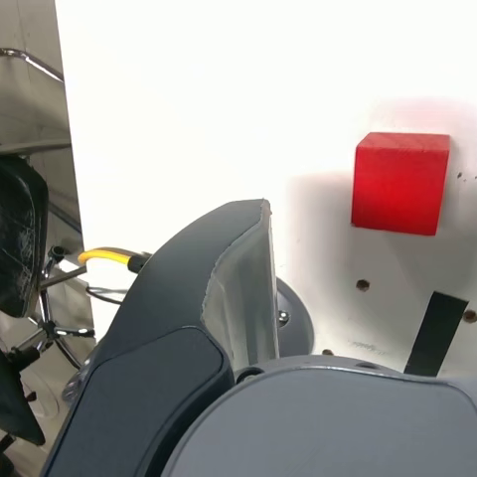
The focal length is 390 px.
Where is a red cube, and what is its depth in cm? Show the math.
Location: (399, 168)
Edge pixels: (354, 177), (443, 185)
Size in the image = sqrt((443 - 354)^2 + (185 - 177)^2) = 89 px
Physical size ≈ 3.9 cm
Distance = focal length * physical size / size in the image = 390 * 3.9 / 89 = 17.1 cm
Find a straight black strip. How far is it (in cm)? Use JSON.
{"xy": [443, 313], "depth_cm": 23.5}
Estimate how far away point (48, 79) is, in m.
1.214
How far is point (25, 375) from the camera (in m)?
2.027
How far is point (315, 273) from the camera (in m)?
0.259
